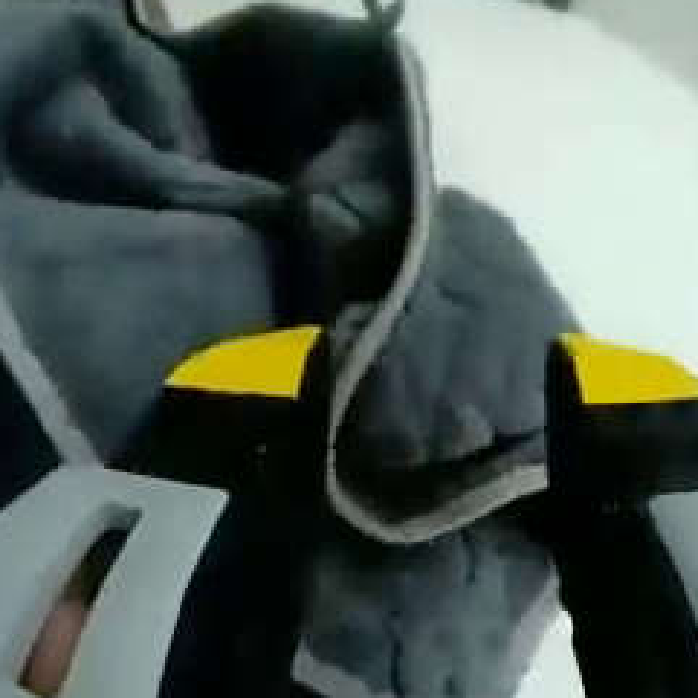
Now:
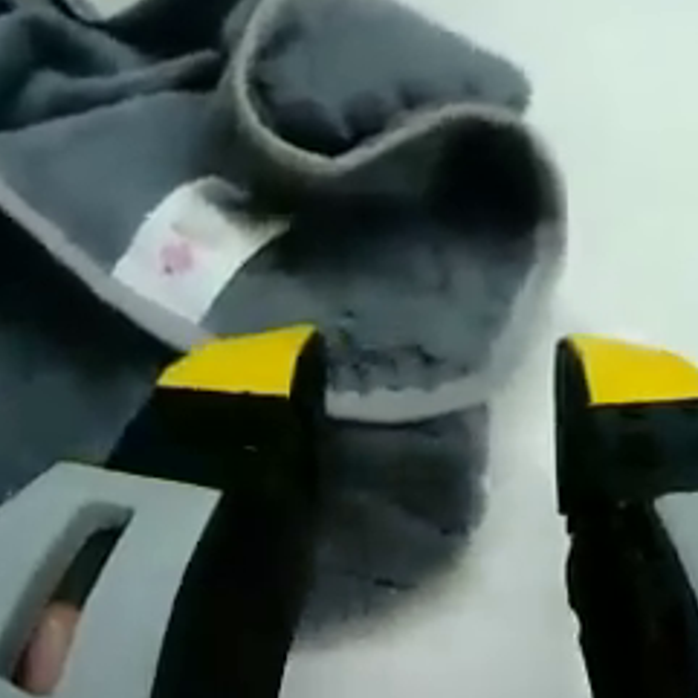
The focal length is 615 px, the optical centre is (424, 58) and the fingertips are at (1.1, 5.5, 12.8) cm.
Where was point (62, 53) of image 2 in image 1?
[112, 68]
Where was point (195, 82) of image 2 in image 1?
[255, 215]
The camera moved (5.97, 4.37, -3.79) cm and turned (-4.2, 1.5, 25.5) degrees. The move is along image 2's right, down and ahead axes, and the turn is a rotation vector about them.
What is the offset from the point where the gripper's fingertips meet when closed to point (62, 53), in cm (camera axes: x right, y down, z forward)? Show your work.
In image 1: (112, 68)
Lens distortion: too large to triangulate
Depth ≈ 24.9 cm
Right of the camera ≈ -16.8 cm
Down from the camera ≈ -0.2 cm
Offset = (right, down, depth) - fingertips = (-16.8, -0.2, 24.9) - (1.1, 5.5, 12.8) = (-17.9, -5.7, 12.1) cm
Between the fingers? no
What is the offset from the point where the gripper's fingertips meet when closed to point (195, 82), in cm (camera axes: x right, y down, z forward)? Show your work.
In image 1: (255, 215)
Lens distortion: small
Corrected for the turn = (255, 215) rotated by (4.2, -1.5, -25.5) degrees = (315, 230)
Parallax in y = 230 - 82 = 148 px
Pixels from centre = 230 - 58 = 172 px
Depth = (focal length · move down - pixels from centre · move ahead) / parallax = (615 · 4.37 - 172 · (-3.79)) / 148 = (2687.55 - (-651.88)) / 148 = 3339.43 / 148 = 22.6 cm
Right of the camera ≈ -8.9 cm
Down from the camera ≈ 0.9 cm
Offset = (right, down, depth) - fingertips = (-8.9, 0.9, 22.6) - (1.1, 5.5, 12.8) = (-10.0, -4.6, 9.8) cm
Between the fingers? no
